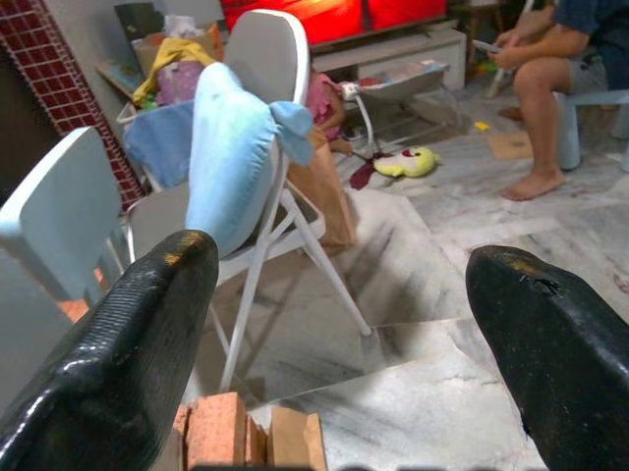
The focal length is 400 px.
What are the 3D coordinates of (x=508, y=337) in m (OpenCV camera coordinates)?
(0.039, 0.021, 0.082)

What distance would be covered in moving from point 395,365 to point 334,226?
0.47 metres

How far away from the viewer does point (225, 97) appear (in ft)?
2.28

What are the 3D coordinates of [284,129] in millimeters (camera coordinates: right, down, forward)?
(-52, -165, 615)

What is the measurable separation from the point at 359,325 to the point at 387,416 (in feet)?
0.71

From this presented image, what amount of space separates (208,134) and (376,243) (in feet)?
2.34

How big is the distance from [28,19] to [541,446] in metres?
1.73

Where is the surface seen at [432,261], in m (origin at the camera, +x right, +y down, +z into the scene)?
(0.339, 0.075, 1.179)

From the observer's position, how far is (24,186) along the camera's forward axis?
57.6 centimetres

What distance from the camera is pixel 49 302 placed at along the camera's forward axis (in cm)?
45.4

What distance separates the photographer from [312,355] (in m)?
1.00

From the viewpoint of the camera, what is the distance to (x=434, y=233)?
1278mm

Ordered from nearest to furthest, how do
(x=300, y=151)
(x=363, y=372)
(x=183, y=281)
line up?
(x=183, y=281) → (x=300, y=151) → (x=363, y=372)

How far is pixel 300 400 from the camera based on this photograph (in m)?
0.92

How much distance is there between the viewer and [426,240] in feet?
4.12

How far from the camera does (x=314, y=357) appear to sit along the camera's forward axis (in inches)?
39.14

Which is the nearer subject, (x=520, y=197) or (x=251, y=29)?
(x=251, y=29)

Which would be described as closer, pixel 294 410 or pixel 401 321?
pixel 294 410

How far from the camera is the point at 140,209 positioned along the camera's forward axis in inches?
36.26

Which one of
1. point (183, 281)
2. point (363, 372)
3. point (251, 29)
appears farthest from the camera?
point (363, 372)

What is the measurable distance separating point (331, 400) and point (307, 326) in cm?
22.7

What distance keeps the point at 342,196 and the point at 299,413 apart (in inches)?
25.26
